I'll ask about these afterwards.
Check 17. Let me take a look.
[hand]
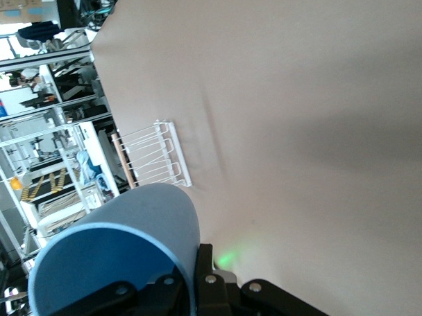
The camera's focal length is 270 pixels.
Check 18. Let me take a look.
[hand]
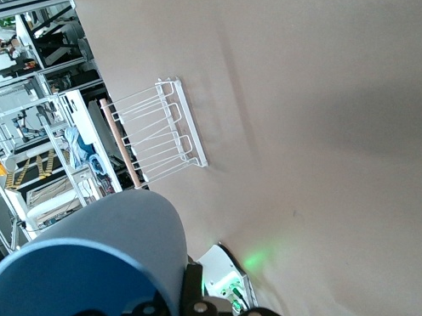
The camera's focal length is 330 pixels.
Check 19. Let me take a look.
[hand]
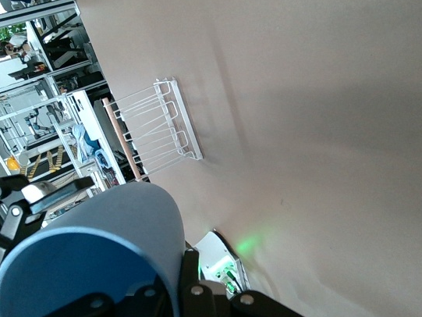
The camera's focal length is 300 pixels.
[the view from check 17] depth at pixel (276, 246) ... 641 mm
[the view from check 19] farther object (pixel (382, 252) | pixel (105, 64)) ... pixel (105, 64)
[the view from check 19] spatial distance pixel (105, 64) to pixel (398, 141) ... 1263 mm
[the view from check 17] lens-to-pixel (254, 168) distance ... 604 mm
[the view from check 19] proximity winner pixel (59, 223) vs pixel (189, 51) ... pixel (59, 223)
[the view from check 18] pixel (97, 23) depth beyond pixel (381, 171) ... 780 mm
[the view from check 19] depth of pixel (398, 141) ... 354 mm
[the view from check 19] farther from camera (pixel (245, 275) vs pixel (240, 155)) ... pixel (245, 275)
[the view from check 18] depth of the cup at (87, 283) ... 177 mm
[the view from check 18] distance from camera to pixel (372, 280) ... 506 mm
